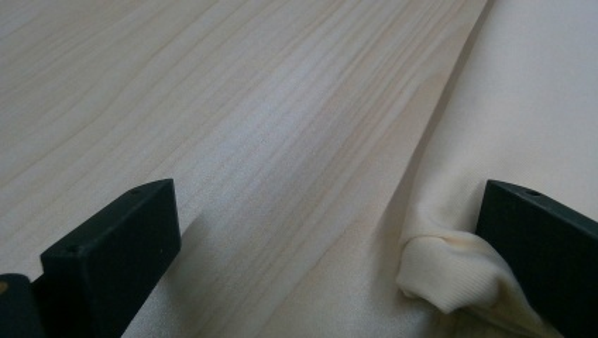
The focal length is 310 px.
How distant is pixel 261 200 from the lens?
0.345 ft

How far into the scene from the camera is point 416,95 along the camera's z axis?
0.411 ft

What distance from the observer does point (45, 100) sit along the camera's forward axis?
0.403 ft

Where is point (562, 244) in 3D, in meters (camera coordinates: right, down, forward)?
(0.053, 0.015, 0.062)

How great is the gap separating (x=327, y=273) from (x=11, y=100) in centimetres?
14.1

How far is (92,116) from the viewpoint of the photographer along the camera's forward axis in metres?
0.12

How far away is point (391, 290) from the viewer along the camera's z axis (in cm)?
9.2

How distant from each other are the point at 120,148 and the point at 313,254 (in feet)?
0.27

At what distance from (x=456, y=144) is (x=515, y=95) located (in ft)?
0.11

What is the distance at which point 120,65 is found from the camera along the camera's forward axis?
0.13 meters

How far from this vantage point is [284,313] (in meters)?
0.09

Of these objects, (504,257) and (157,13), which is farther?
(157,13)

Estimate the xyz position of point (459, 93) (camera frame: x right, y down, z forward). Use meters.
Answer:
(0.065, -0.031, 0.124)

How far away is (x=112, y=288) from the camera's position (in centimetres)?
6.1

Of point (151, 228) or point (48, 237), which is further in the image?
point (48, 237)

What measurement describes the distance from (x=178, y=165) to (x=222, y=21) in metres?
0.08

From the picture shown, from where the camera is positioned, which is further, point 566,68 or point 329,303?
point 566,68

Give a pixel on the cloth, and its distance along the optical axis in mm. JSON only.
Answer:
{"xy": [443, 272], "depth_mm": 72}
